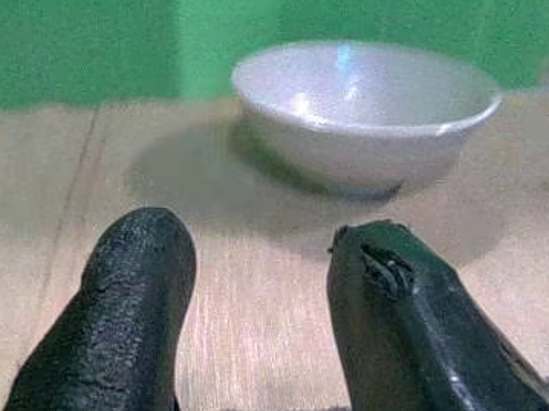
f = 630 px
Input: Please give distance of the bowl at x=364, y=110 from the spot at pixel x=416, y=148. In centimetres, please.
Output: 11.2 centimetres
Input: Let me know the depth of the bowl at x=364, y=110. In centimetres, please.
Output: 45.0 centimetres
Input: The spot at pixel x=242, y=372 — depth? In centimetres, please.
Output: 27.6 centimetres
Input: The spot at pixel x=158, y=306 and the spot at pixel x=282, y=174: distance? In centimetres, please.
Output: 34.9 centimetres
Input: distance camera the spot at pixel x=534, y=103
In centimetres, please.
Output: 54.1 centimetres
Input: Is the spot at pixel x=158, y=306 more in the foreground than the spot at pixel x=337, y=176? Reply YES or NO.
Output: YES
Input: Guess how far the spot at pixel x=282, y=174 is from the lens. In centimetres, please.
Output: 42.0 centimetres
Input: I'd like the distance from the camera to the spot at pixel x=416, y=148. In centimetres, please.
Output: 34.5 centimetres
